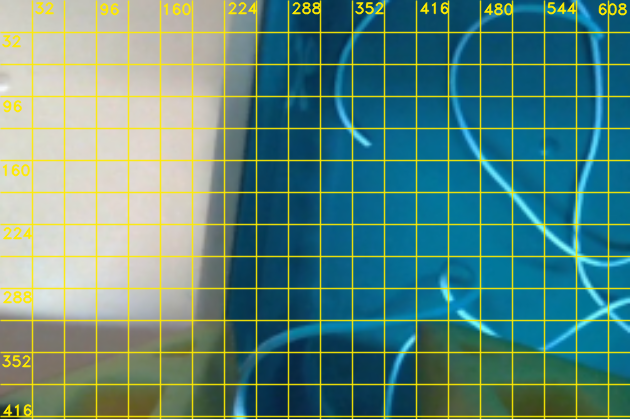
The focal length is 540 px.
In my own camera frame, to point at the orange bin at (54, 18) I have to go up.
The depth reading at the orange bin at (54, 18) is 6 inches.
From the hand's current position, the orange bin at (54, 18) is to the left.
